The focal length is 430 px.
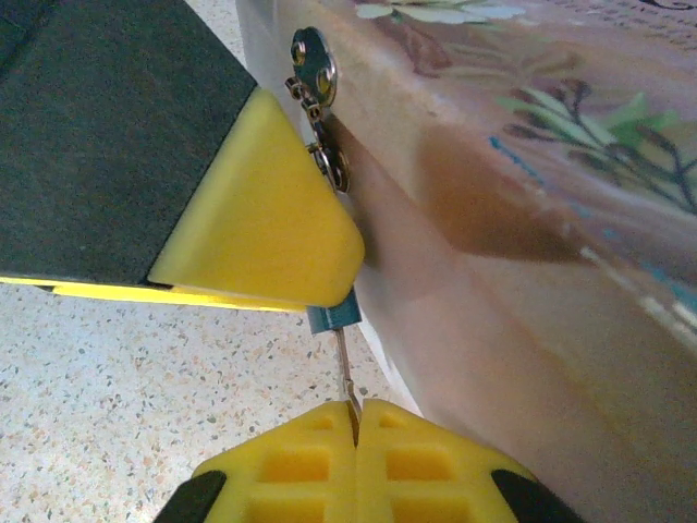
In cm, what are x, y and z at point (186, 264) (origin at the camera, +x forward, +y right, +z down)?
(6.2, -2.4, 0.0)

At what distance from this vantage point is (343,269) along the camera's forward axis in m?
0.09

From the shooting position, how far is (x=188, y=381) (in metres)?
0.20

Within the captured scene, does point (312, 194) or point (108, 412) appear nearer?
point (312, 194)

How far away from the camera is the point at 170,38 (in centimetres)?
6.4

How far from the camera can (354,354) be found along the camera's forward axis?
194mm

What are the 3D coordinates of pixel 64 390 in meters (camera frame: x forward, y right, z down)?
(0.217, -0.147, 0.064)

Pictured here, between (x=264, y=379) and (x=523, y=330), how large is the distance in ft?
0.53

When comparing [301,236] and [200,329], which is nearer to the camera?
[301,236]

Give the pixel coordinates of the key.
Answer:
(345, 365)

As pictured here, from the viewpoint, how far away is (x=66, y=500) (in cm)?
18.8

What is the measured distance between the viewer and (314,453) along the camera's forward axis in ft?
0.23

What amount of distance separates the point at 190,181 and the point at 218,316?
6.54 inches

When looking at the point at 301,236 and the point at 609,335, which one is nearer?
the point at 609,335

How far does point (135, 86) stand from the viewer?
0.203 feet

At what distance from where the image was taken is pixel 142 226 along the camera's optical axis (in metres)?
0.06

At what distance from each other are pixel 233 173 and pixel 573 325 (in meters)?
0.05
